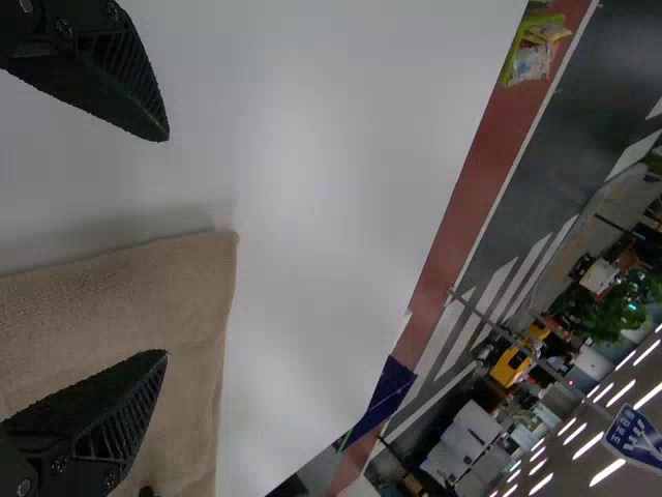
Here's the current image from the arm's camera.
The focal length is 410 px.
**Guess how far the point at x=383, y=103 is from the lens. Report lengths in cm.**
It's 36.8 centimetres away.

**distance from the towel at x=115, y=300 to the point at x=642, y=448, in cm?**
Approximately 348.1 centimetres.

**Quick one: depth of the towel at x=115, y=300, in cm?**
I'd estimate 29.0 centimetres.

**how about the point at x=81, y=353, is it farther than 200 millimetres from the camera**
Yes.

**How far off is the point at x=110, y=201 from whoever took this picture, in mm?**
254 millimetres, roughly.

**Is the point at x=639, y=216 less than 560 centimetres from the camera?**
No.

